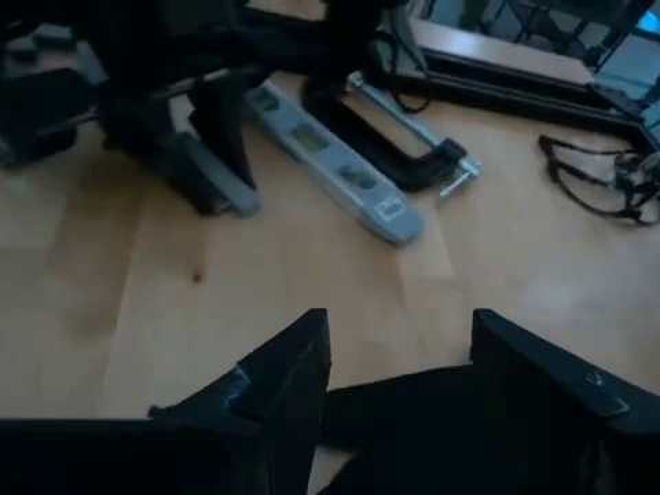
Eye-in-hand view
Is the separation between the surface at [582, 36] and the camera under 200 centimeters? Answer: nope
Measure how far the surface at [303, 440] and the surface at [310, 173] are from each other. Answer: Somewhere around 28.5 centimeters.
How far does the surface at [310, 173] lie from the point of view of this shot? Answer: About 35.2 centimeters from the camera.
